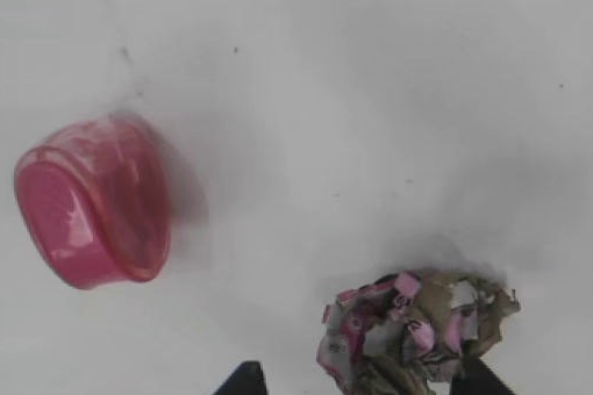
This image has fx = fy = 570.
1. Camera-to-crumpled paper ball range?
151 millimeters
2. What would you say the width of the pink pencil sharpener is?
39 millimeters
